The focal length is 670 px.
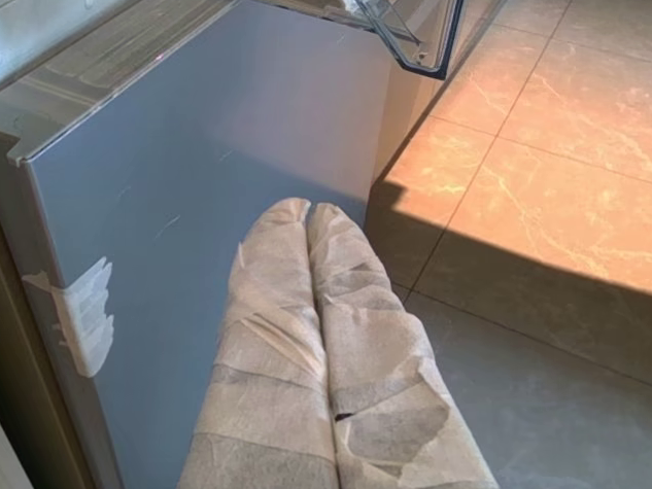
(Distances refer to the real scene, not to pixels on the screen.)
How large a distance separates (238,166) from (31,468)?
36.7cm

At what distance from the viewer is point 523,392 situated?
4.037 ft

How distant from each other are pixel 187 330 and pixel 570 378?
878mm

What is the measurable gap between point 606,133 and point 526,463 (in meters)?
1.025

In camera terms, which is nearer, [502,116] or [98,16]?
[98,16]

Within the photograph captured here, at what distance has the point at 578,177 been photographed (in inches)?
66.68

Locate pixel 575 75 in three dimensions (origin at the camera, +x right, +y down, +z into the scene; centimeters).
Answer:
(69.4, -48.1, 204.3)

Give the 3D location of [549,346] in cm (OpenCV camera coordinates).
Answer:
(40.4, 18.9, 130.9)

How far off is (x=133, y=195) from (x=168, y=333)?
16.7 centimetres

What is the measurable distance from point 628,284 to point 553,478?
1.636ft

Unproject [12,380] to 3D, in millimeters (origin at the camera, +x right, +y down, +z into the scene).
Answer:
(-256, 110, 523)

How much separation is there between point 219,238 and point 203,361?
0.466ft

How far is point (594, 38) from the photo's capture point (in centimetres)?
220.9

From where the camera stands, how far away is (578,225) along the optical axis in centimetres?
156.0

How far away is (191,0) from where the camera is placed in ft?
1.542

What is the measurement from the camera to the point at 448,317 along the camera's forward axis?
4.386ft

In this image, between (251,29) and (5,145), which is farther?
(251,29)

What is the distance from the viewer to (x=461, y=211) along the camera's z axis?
61.58 inches

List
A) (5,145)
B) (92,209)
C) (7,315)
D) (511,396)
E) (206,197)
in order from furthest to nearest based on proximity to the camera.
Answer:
(511,396), (206,197), (7,315), (92,209), (5,145)

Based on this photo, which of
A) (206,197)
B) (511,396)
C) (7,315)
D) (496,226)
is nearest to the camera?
(7,315)

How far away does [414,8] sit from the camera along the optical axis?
31.3cm

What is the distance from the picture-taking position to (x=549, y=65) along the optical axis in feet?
6.810
